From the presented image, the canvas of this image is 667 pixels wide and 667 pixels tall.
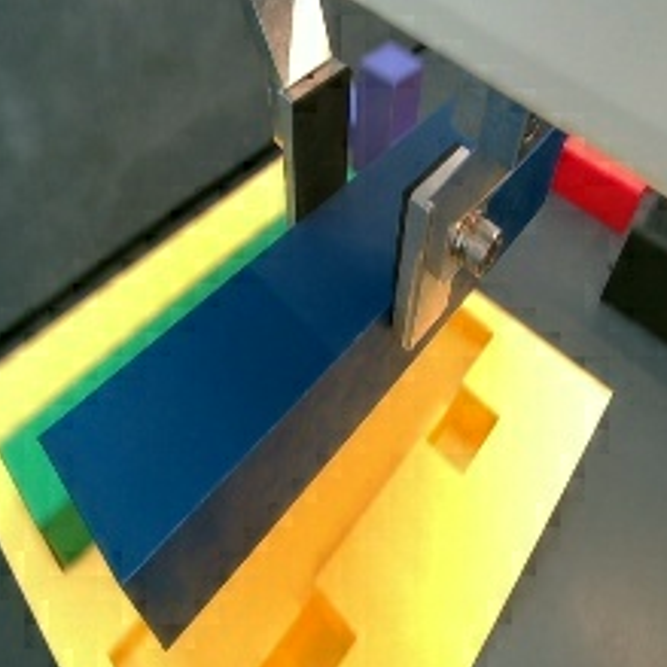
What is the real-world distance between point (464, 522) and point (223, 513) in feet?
0.40

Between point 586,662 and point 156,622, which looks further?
point 586,662

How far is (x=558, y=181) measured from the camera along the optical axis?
0.40 meters

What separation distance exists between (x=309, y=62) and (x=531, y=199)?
0.10 meters

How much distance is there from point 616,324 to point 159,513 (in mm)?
331

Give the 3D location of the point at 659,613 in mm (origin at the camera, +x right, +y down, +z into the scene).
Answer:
(161, 104, 229)

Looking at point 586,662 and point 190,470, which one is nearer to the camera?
point 190,470

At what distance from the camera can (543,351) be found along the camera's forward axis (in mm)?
246

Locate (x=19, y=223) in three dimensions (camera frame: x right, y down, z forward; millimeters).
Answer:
(-210, -55, 318)

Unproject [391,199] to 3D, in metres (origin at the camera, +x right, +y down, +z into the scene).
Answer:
(0.019, -0.032, 0.154)

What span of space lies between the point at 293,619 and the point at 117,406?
0.11 metres

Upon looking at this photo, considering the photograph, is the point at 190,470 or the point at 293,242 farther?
the point at 293,242

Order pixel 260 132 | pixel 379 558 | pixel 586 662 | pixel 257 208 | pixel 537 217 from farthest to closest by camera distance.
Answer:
pixel 260 132
pixel 537 217
pixel 257 208
pixel 586 662
pixel 379 558

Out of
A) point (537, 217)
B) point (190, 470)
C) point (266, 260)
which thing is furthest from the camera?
point (537, 217)

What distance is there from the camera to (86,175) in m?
0.34

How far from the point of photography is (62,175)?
1.095ft

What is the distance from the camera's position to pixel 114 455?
0.339ft

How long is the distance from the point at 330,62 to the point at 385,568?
0.14 m

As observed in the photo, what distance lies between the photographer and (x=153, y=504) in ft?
0.32

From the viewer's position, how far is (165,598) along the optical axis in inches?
4.11

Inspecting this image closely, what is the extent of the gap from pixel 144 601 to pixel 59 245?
0.953 ft

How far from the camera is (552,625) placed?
0.23 metres

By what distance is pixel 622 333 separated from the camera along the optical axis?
0.33 metres
